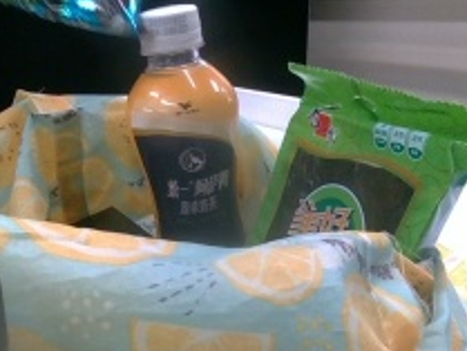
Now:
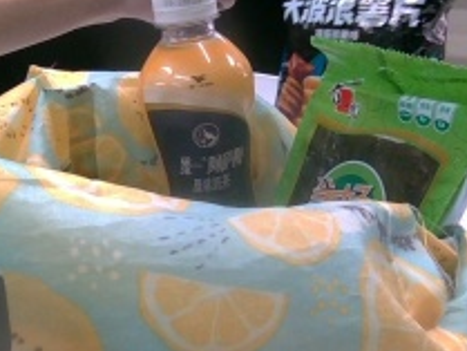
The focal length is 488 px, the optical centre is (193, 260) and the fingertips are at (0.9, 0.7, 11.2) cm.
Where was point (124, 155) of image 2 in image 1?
[111, 176]
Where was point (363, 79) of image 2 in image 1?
[340, 104]
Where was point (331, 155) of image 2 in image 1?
[312, 178]
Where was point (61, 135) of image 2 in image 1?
[48, 158]
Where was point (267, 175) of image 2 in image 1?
[251, 195]
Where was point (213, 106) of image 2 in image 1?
[199, 131]
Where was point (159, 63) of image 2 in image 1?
[146, 89]
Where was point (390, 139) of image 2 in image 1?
[367, 164]
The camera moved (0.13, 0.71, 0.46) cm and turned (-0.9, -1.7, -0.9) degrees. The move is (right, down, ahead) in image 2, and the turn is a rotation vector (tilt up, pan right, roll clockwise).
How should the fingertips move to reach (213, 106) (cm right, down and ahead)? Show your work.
In image 1: (199, 131)
Lens distortion: small
Without the rotation = (199, 131) rotated by (0.9, 1.7, 0.9) degrees = (216, 123)
Disparity in y = 123 − 106 = 17 px
Pixels from centre = 123 − 260 = -137 px
Depth = (focal length × move down − pixels from centre × move ahead) ÷ disparity = (488 × 0.71 − (-137) × 0.46) ÷ 17 = (346.48 − (-63.02)) ÷ 17 = 409.5 ÷ 17 = 24.1 cm
Right of the camera = (x − centre x) × depth ÷ focal length = (213 − 193) × 24.1 ÷ 488 = 1.0 cm
Down from the camera = (y − centre y) × depth ÷ focal length = (106 − 260) × 24.1 ÷ 488 = -7.6 cm
From the fingertips = (right, down, depth) − fingertips = (1.0, -7.6, 24.1) − (0.9, 0.7, 11.2) = (0.1, -8.3, 12.9) cm
Is that point where the fingertips would close? no
